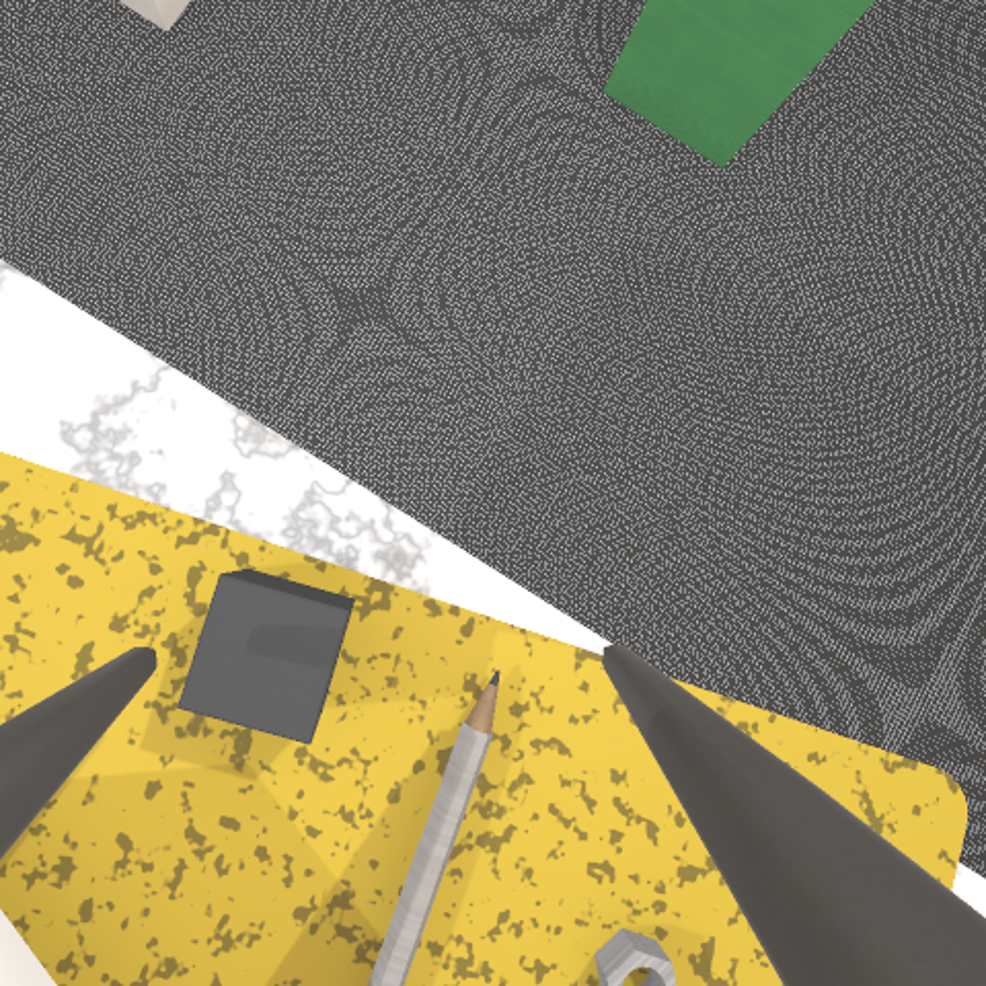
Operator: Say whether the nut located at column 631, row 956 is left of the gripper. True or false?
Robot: false
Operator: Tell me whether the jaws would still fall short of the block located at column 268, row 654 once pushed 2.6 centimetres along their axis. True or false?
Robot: false
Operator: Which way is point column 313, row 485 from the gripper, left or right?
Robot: Left, that's it.
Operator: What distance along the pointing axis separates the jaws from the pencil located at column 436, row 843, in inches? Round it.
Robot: 1 inch along the approach axis.
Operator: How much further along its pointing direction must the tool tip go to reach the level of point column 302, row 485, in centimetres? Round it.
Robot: Roughly 6 centimetres.
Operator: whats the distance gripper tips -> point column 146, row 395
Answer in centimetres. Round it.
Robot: 11 centimetres.
